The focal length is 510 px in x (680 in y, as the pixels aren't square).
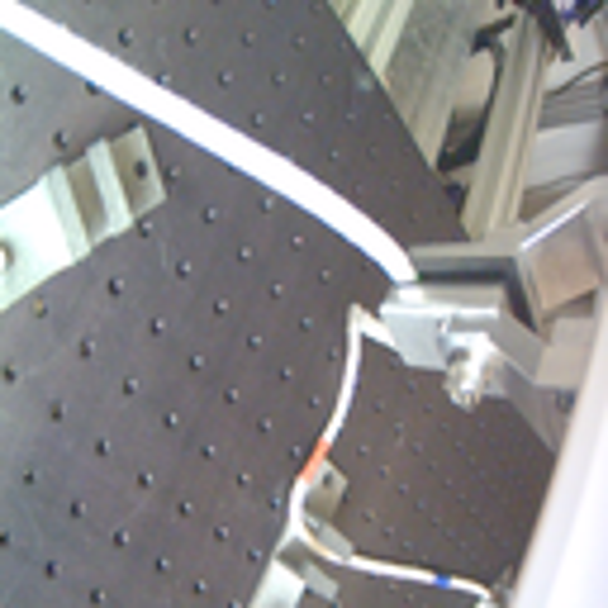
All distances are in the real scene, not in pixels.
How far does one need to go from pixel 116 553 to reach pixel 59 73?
0.169 meters

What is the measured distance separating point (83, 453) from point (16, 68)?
13.2 centimetres

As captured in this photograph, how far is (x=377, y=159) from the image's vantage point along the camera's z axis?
324 millimetres

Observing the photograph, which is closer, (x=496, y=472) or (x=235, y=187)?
(x=235, y=187)

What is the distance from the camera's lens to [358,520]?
0.316 meters

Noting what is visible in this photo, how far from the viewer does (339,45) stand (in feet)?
0.995

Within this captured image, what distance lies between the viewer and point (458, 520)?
385 millimetres

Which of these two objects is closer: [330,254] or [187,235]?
[187,235]

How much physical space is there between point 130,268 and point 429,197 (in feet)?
0.732

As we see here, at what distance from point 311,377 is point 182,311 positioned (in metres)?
0.085

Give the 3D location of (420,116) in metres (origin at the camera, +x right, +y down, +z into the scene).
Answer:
(0.134, -0.162, 0.545)

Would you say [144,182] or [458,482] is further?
[458,482]

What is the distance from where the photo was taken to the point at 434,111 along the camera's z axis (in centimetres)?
56.0

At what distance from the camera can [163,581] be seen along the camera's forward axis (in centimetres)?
23.5

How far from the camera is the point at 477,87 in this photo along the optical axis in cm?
86.0

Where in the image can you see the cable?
(244, 149)

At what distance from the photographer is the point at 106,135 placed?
217 mm

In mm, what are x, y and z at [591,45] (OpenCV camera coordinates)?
(545, -370, 805)
